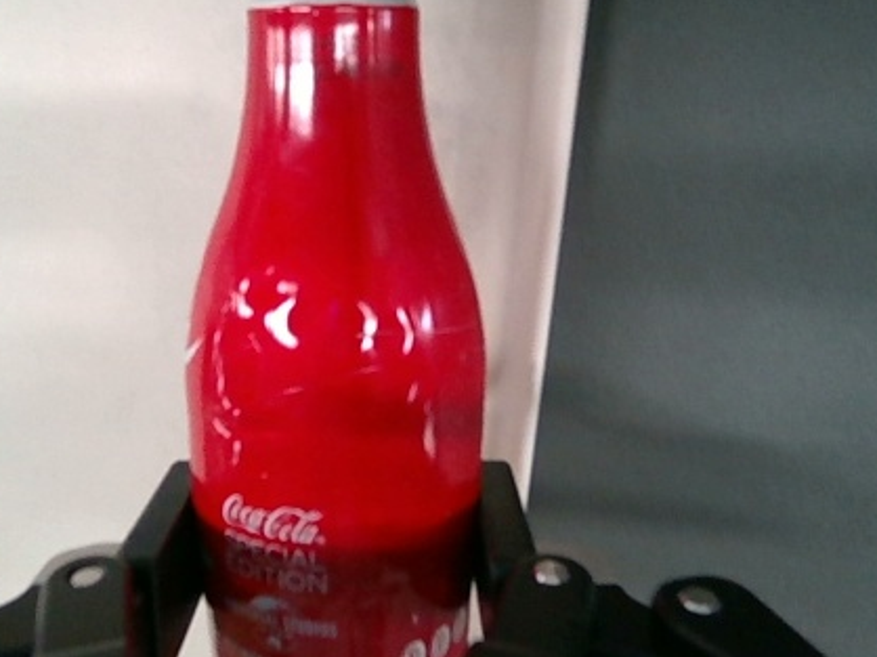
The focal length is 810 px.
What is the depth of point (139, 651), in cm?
10.5
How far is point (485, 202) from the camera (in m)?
0.20
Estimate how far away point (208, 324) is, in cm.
13.0
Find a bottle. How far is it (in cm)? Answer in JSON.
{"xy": [336, 328], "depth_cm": 12.2}
